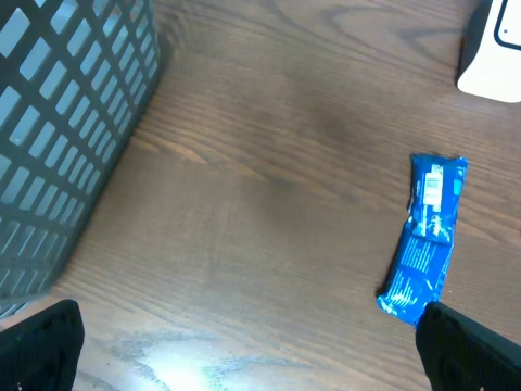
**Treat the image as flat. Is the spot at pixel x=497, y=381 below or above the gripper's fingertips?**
In the image, the spot at pixel x=497, y=381 is below the gripper's fingertips.

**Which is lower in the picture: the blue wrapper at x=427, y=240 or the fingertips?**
In the picture, the fingertips appear lower than the blue wrapper at x=427, y=240.

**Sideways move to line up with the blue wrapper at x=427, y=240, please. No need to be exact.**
The lateral move that lines the hand up with the blue wrapper at x=427, y=240 is 19 centimetres right.

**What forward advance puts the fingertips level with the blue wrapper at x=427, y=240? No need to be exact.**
The forward distance from the fingertips along the gripper's pointing direction to the blue wrapper at x=427, y=240 is 25 centimetres.

